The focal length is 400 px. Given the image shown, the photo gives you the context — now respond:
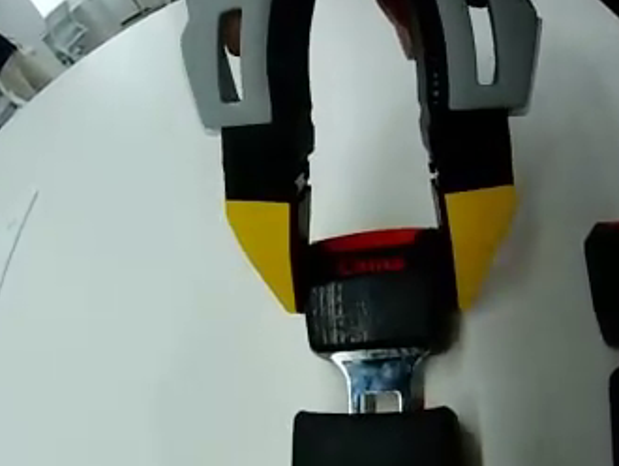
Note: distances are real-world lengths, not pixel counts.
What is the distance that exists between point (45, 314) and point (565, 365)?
0.310 m

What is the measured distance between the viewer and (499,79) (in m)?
0.093

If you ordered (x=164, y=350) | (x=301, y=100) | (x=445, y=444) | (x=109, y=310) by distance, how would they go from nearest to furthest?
(x=445, y=444)
(x=301, y=100)
(x=164, y=350)
(x=109, y=310)

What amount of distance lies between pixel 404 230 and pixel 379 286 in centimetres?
2.2

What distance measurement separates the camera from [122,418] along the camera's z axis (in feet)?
0.556

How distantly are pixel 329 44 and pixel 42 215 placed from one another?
0.295 m

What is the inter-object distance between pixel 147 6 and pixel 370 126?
164.44 inches

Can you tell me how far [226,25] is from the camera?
10.3 centimetres

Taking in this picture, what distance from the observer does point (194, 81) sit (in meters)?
0.109

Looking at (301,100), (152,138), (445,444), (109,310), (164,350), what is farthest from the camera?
(152,138)

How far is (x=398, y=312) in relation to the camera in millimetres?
122

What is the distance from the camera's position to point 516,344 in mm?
127

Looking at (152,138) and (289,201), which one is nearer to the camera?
(289,201)

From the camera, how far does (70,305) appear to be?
0.757 ft

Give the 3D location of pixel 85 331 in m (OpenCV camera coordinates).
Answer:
(-0.139, 0.052, 0.211)

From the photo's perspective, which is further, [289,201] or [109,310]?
[109,310]

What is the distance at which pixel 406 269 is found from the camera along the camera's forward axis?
0.126 meters

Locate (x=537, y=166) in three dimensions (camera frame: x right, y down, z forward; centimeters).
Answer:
(10.7, -3.6, 16.7)

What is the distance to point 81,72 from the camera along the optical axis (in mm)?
590

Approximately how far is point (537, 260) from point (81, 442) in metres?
0.244

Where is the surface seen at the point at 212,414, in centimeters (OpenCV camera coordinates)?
(-4.3, 7.5, 15.4)

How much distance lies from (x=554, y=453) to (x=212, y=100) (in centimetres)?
15.8
